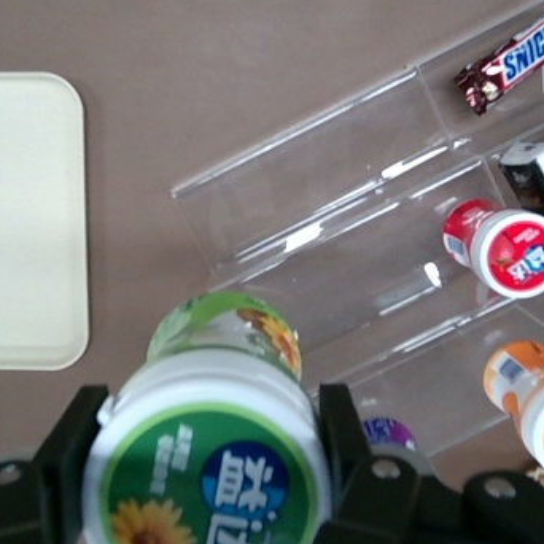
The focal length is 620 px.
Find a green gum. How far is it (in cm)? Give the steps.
Location: (205, 479)
Edge pixels: (96, 435), (317, 435)
Size in pixels = 317 - 96 = 221 px
True size ≈ 4.6 cm
Depth = focal length × true size / size in pixels = 620 × 4.6 / 221 = 12.9 cm
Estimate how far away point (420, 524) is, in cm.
9.7
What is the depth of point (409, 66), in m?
0.536
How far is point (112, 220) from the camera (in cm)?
55.3
